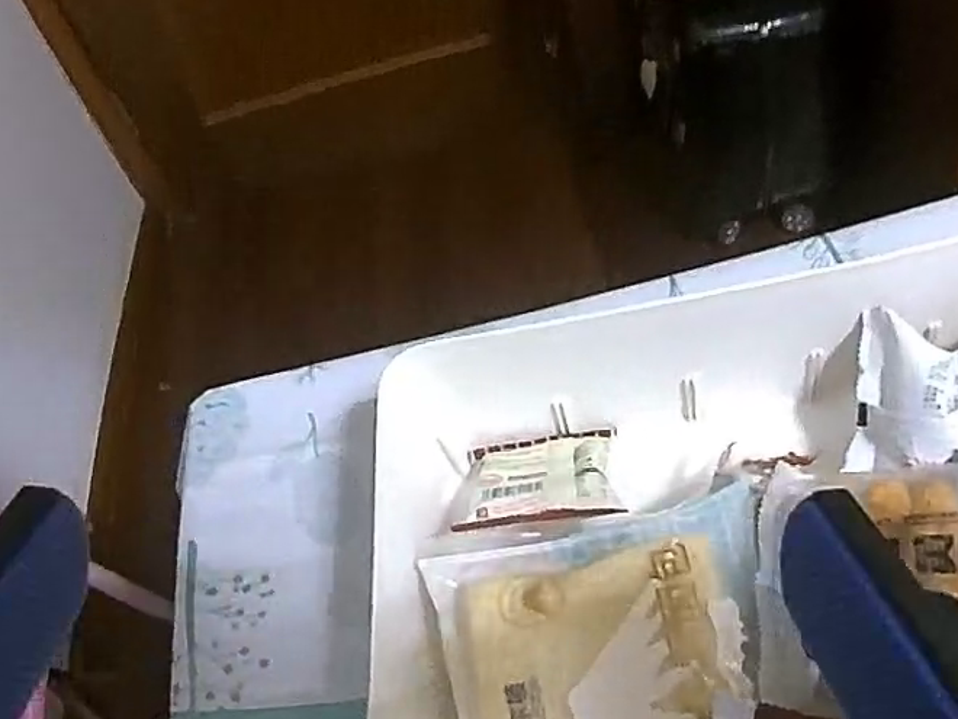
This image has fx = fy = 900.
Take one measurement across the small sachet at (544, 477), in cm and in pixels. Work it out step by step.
True size ~ 6.4 cm
Opposite edges: (462, 486), (608, 471)
Size in pixels = sqrt((608 - 462)**2 + (486 - 471)**2) = 147 px
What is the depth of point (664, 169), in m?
1.339
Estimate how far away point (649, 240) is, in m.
1.380
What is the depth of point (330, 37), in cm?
147.7
